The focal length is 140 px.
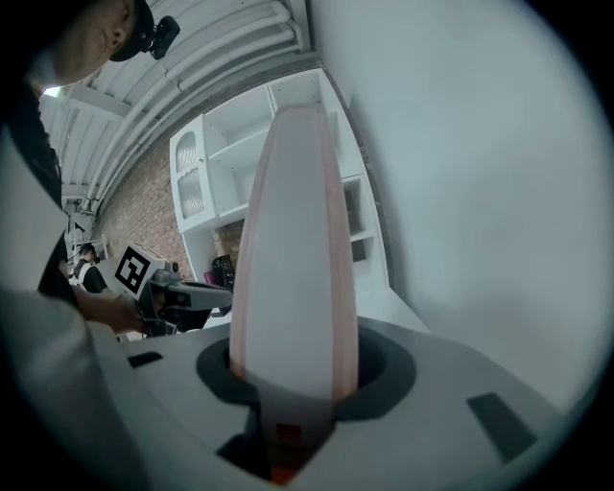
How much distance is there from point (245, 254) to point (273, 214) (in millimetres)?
26

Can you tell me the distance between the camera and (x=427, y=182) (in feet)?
1.258

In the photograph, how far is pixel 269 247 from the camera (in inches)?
2.81

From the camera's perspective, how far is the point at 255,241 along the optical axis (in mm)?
71

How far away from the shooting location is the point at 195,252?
0.734 meters

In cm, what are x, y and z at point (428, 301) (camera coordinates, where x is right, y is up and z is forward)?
(53.0, -25.3, 50.0)

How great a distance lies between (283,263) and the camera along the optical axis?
0.234 feet

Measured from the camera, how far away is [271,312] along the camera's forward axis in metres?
0.063

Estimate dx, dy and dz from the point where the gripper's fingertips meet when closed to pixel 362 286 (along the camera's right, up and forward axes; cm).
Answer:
(27.6, -15.5, 56.2)

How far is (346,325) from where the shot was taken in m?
0.061

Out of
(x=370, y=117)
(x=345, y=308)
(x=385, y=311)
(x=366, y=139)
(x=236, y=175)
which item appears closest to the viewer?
(x=345, y=308)

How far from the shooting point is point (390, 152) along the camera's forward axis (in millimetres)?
532

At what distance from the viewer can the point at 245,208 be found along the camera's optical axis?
0.629m

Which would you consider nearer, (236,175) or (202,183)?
(202,183)

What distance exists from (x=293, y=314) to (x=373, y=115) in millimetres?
862

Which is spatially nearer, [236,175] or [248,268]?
[248,268]

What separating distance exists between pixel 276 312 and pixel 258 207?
0.055 meters

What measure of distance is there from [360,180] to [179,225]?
95.2cm

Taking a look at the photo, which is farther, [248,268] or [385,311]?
[385,311]

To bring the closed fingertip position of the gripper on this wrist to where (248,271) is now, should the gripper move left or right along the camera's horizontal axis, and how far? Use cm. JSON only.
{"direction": "left", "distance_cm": 2.1}

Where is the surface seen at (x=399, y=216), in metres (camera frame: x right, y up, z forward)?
(0.458, 0.137, 0.641)

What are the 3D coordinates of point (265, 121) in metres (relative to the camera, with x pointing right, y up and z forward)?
(-0.272, 0.796, 0.753)

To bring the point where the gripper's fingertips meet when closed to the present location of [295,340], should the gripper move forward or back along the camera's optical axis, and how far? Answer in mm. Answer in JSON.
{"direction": "back", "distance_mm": 48}

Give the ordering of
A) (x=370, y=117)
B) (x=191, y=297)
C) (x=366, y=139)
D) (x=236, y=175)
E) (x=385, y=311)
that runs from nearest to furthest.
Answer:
(x=191, y=297) → (x=385, y=311) → (x=370, y=117) → (x=366, y=139) → (x=236, y=175)

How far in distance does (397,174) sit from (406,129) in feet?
0.659

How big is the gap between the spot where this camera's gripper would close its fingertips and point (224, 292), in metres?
0.171

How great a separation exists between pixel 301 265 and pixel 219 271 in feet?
3.121
